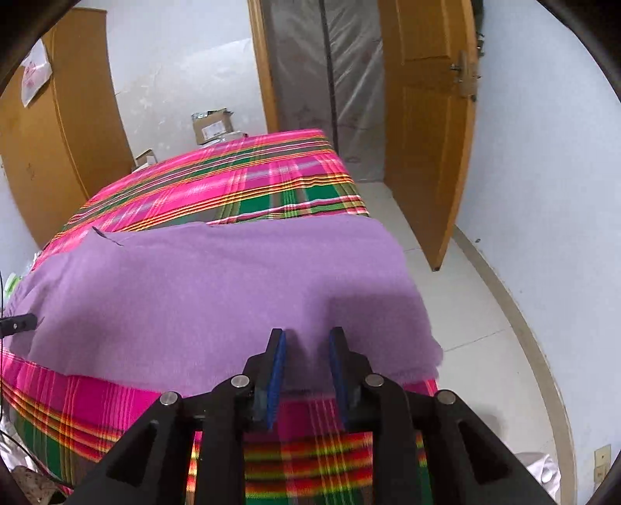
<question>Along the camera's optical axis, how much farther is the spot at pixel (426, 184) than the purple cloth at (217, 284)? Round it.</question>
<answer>Depth difference is 88 centimetres.</answer>
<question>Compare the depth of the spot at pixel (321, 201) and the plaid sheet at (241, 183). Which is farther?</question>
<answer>The plaid sheet at (241, 183), I'd say.</answer>
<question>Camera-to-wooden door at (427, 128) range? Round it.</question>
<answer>88 centimetres.</answer>
